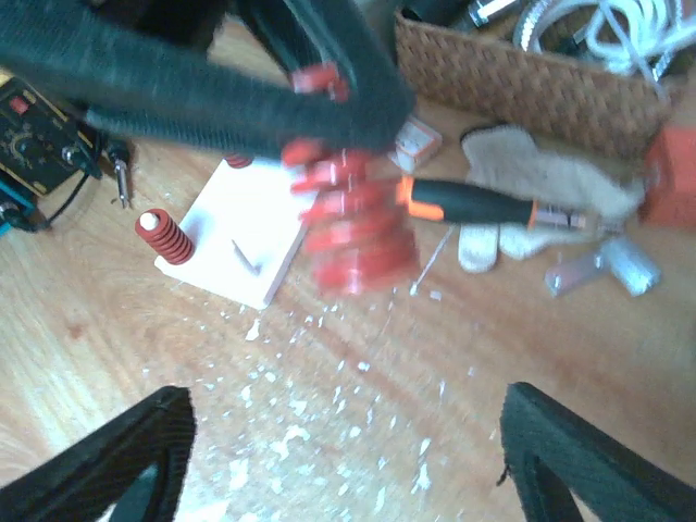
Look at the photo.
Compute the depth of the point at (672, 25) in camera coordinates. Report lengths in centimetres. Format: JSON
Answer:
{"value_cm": 33.4}
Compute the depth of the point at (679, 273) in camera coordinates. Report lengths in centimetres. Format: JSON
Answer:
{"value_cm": 33.6}
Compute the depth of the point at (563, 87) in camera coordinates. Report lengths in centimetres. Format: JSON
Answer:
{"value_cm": 36.0}
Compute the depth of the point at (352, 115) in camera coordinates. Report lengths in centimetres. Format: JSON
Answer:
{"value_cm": 8.6}
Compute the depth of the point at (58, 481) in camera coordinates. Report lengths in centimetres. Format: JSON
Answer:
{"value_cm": 5.6}
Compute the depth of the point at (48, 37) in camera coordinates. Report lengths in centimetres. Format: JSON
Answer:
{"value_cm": 6.5}
